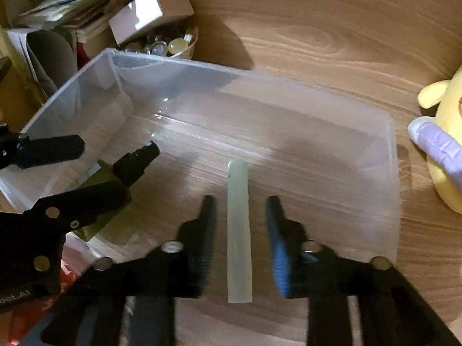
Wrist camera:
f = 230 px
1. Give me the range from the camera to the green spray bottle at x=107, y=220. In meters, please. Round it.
~0.15 m
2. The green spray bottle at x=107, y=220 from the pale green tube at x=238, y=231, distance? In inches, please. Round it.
~4 in
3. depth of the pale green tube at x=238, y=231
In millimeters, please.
~147 mm
